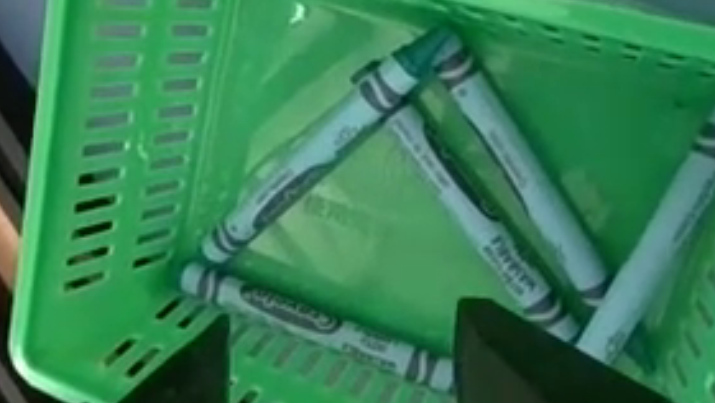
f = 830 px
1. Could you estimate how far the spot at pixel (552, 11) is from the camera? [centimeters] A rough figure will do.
13 centimeters.
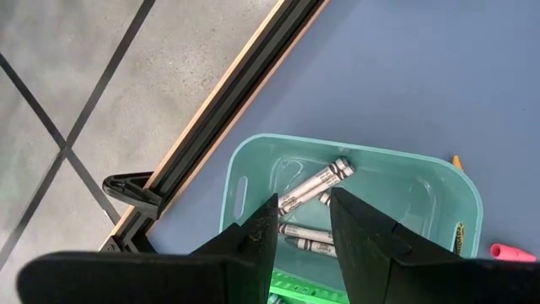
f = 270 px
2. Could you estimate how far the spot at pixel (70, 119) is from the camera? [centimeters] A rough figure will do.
158 centimeters.
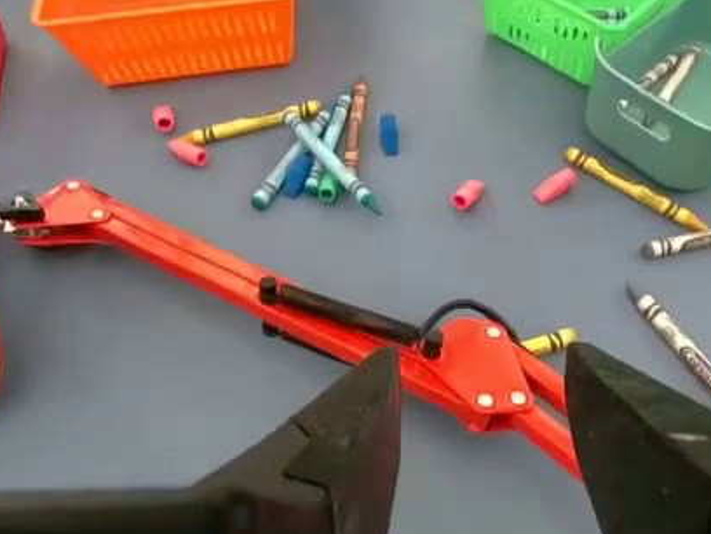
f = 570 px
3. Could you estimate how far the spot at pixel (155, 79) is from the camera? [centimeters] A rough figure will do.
40 centimeters.
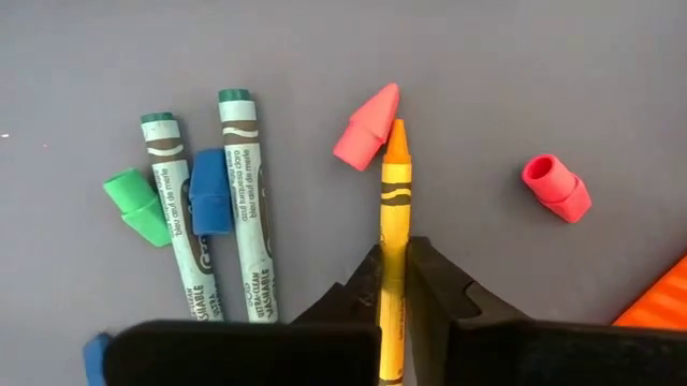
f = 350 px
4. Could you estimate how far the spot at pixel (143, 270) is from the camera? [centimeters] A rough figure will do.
10 centimeters.
